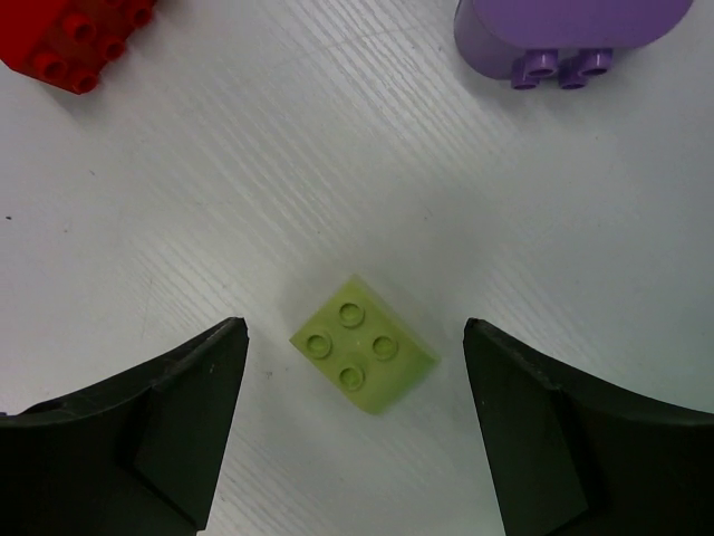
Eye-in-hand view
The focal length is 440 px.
Query: Which way, right or left, should the view swing so the shot moves off the red lego at 58,41 and onto the lime brick at 355,341?
Result: right
Query: If someone looked at this image through the back of the sheet, on which side of the red lego at 58,41 would they see the lime brick at 355,341, left or right?
Result: left
